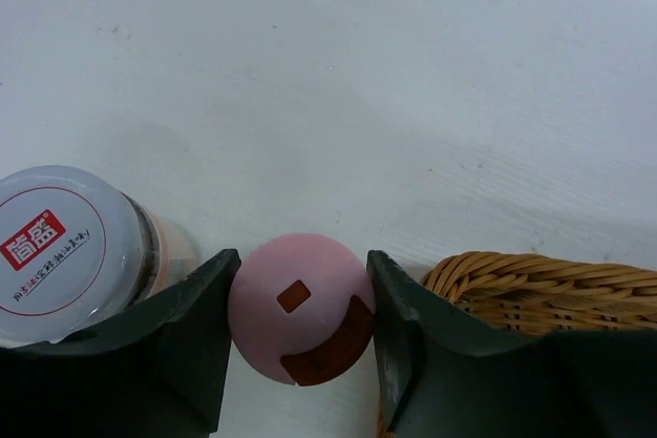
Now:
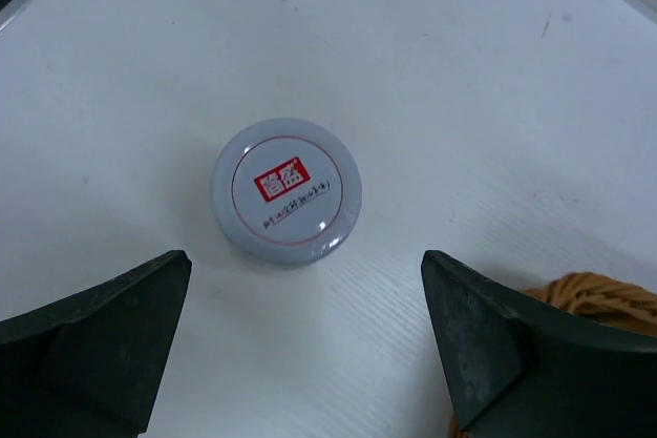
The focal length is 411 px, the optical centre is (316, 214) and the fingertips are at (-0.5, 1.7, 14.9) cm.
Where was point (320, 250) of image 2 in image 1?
[90, 309]
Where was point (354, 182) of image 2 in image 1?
[117, 222]
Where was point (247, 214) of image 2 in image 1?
out of view
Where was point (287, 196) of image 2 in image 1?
[40, 257]
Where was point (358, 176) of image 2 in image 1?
[124, 215]
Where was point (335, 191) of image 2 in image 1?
[96, 238]
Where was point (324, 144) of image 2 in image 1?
[80, 188]
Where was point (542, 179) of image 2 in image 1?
[436, 151]
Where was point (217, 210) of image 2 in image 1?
out of view
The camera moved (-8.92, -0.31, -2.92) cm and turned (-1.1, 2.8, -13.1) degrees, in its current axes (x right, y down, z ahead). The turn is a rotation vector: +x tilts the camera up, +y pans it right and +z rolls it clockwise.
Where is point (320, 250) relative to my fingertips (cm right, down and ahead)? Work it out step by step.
Same point in image 1: (90, 309)
Lens distortion: small
With the camera's turn undone = (90, 309) rotated by (1.1, -2.8, 13.1) degrees = (49, 246)
Parallax in x = 49 - 320 = -271 px
Pixels from centre = 49 - 316 = -267 px
Depth = (focal length * move right - pixels from centre * move ahead) / parallax = (411 * (-8.92) - (-267) * (-2.92)) / (-271) = (-3666.12 - 779.64) / (-271) = -4445.76 / (-271) = 16.4 cm
Right of the camera = (x - centre x) * depth / focal length = (320 - 316) * 16.4 / 411 = 0.2 cm
Down from the camera = (y - centre y) * depth / focal length = (250 - 214) * 16.4 / 411 = 1.4 cm
Offset = (right, down, depth) - fingertips = (0.2, 1.4, 16.4) - (-0.5, 1.7, 14.9) = (0.7, -0.3, 1.5) cm
Between the fingers? maybe
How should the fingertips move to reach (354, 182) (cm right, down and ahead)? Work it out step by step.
Same point in image 1: (117, 222)
Lens distortion: small
With the camera's turn undone = (117, 222) rotated by (1.1, -2.8, 13.1) degrees = (96, 165)
Parallax in x = 96 - 354 = -258 px
Pixels from centre = 96 - 316 = -220 px
Depth = (focal length * move right - pixels from centre * move ahead) / parallax = (411 * (-8.92) - (-220) * (-2.92)) / (-258) = (-3666.12 - 642.4) / (-258) = -4308.52 / (-258) = 16.7 cm
Right of the camera = (x - centre x) * depth / focal length = (354 - 316) * 16.7 / 411 = 1.5 cm
Down from the camera = (y - centre y) * depth / focal length = (182 - 214) * 16.7 / 411 = -1.3 cm
Offset = (right, down, depth) - fingertips = (1.5, -1.3, 16.7) - (-0.5, 1.7, 14.9) = (2.0, -3.0, 1.8) cm
Between the fingers? no
